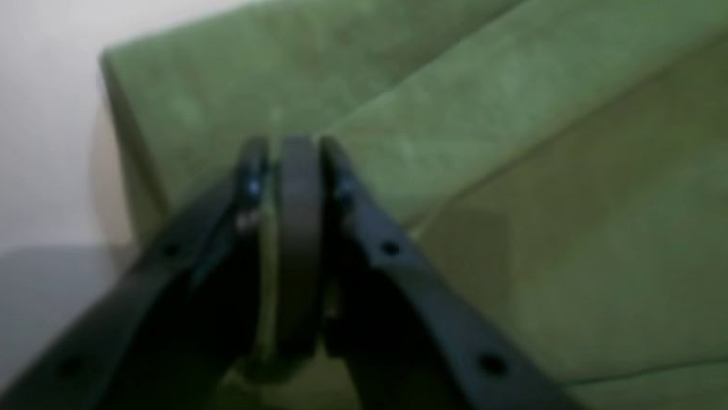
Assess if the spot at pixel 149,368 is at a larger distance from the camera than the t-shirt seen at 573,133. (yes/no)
no
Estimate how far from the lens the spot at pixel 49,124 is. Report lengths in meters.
0.15 m
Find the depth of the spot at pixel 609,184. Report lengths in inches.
7 in
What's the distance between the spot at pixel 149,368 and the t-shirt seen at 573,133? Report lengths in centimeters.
14 cm
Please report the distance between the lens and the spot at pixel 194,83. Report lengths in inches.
6 in
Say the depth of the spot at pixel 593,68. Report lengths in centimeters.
16 cm
